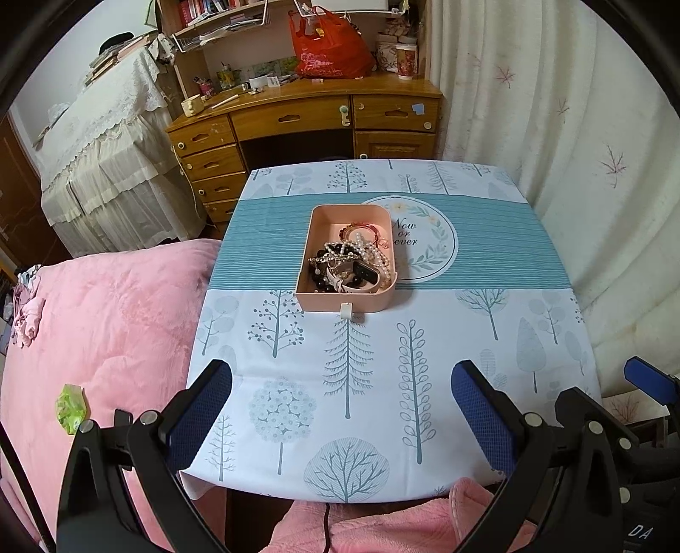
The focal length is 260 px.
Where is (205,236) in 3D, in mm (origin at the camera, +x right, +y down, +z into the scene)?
(-785, -308, 1380)

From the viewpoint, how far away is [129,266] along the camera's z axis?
64.0 cm

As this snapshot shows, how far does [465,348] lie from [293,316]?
248 mm

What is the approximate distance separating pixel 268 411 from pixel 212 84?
5.144ft

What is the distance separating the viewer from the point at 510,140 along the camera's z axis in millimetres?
487

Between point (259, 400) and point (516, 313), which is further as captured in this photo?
point (516, 313)

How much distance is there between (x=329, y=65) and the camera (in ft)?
2.535

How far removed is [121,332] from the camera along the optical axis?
1.724ft

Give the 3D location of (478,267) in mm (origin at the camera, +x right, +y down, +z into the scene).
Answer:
(231, -34, 387)

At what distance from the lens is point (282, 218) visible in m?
0.483

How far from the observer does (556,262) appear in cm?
37.8

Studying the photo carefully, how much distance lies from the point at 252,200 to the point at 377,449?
517 mm

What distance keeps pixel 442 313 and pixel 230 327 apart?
31.4 centimetres

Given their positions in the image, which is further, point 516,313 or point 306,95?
point 306,95

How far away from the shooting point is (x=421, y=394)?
0.978 ft

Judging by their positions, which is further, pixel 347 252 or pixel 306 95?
pixel 306 95

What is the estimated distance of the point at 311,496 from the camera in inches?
9.45

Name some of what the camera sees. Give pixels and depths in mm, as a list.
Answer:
- pink rectangular plastic tray (347, 300): 339 mm
- table (489, 353): 313 mm
